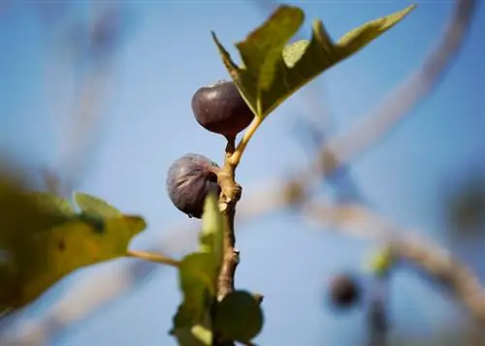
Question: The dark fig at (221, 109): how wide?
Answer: 3.8 centimetres

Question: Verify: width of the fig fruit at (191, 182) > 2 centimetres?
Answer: Yep

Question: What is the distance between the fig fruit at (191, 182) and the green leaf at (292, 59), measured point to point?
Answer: 11.1 centimetres

